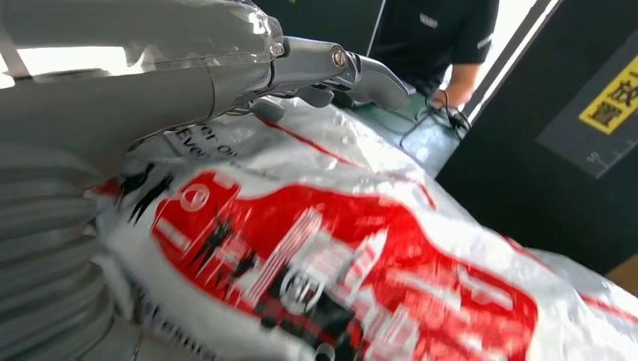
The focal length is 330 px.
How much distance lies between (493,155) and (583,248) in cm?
9.8

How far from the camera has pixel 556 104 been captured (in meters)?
0.239

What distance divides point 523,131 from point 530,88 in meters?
0.033

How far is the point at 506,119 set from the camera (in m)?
0.264

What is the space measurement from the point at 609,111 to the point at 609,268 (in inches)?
4.71

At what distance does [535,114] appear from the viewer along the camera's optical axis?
250 millimetres

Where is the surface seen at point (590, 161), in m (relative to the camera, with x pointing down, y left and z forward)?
(-0.016, -0.197, 0.235)

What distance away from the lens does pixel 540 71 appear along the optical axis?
240 mm

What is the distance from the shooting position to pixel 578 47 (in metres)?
0.222

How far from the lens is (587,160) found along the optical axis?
0.235m

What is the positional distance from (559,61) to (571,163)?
0.076 meters

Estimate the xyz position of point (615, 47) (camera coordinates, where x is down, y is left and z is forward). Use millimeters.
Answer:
(-89, -193, 211)

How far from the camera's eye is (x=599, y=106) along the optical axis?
0.223m

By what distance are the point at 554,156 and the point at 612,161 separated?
3.4 centimetres

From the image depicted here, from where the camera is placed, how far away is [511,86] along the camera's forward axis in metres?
0.255

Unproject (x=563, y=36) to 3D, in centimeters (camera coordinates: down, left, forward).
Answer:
(-10.4, -17.1, 22.6)

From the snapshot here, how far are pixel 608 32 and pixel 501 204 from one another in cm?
14.2

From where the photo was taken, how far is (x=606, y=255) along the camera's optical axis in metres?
0.244
